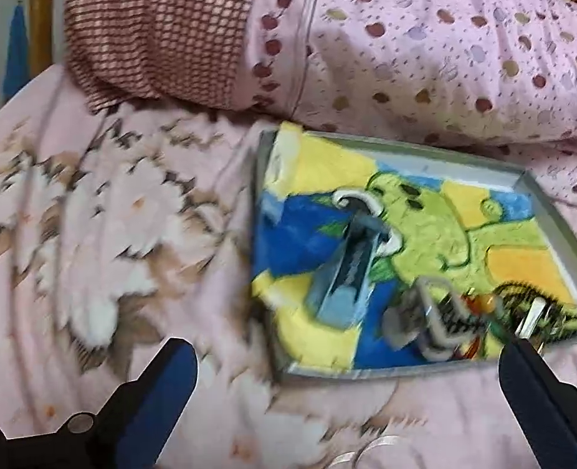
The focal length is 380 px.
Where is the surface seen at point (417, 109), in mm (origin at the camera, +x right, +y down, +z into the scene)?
(137, -136, 381)

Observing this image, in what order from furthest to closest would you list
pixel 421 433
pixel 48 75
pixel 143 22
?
pixel 48 75
pixel 143 22
pixel 421 433

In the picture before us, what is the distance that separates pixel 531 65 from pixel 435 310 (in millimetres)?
302

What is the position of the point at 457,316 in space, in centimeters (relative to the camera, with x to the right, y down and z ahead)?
(12.0, 5.9, 25.2)

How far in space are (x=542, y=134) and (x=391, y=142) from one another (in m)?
0.196

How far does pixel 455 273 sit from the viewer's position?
32.4 centimetres

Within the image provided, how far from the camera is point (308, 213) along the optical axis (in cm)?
34.5

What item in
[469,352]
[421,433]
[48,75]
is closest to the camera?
[421,433]

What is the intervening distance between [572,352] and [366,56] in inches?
13.58

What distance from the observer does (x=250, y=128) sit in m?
0.422

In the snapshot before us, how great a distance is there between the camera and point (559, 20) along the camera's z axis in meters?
0.353

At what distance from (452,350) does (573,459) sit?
195 mm

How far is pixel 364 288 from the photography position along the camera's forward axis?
26.4 centimetres

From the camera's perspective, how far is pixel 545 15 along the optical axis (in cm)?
34.8

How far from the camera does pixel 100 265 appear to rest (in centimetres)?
25.5

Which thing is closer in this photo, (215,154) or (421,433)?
(421,433)

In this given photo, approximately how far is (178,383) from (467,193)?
1.327 ft

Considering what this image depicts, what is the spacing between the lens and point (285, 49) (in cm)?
33.1

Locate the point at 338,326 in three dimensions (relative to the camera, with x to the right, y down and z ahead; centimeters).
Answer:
(3.4, 6.4, 25.9)

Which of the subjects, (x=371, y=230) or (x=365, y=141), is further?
(x=365, y=141)

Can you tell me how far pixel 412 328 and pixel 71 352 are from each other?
0.227 meters

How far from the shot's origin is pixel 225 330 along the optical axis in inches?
9.56

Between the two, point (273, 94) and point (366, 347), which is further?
point (273, 94)
